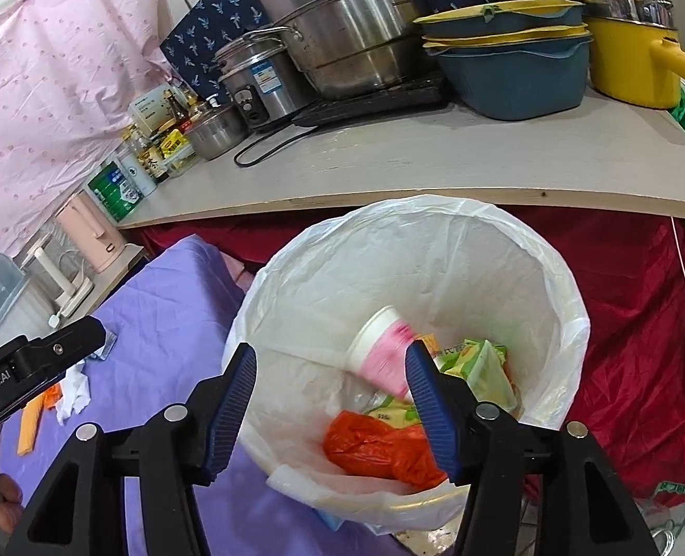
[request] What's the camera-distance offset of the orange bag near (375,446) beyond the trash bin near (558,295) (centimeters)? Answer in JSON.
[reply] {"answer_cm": 5.8}
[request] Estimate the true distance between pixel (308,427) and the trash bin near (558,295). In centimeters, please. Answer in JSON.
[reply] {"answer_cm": 21.4}
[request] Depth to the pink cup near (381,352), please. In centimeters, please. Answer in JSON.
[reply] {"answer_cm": 32.5}
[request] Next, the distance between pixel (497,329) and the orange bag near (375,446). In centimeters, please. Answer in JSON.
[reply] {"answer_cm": 16.9}
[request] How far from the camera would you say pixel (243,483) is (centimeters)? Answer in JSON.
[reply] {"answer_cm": 18.7}
